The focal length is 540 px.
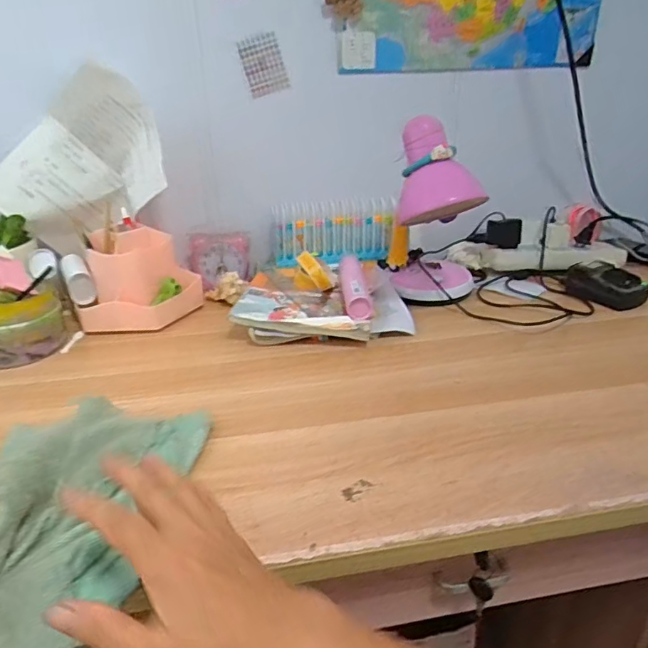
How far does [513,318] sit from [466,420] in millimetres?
267

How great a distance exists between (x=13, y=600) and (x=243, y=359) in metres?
0.376

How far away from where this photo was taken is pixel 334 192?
873 mm

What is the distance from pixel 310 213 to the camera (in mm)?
864

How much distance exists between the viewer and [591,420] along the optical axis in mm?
539

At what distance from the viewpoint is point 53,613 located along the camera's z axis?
0.278 meters

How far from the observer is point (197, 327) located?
29.48 inches

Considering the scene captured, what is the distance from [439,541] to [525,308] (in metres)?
0.451

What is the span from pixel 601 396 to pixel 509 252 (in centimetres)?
41.4

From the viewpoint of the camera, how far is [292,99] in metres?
0.832

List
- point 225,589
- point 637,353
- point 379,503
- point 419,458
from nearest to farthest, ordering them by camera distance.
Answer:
1. point 225,589
2. point 379,503
3. point 419,458
4. point 637,353

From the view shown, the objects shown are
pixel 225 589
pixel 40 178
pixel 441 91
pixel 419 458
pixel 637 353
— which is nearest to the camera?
pixel 225 589

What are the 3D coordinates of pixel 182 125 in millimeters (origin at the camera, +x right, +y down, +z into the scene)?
(-215, -301, 814)

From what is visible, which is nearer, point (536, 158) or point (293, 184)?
point (293, 184)

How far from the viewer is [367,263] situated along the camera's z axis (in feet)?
2.813

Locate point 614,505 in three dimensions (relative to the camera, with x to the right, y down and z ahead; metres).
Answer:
(0.237, 0.148, 0.436)

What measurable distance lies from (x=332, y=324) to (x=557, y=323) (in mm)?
303

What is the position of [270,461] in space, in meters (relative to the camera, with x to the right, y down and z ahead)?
(-0.049, 0.127, 0.498)

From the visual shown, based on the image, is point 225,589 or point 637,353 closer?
point 225,589

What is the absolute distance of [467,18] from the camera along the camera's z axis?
0.811 metres

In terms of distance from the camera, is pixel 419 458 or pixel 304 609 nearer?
pixel 304 609

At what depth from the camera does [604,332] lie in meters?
0.692

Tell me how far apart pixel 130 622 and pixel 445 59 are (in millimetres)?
843
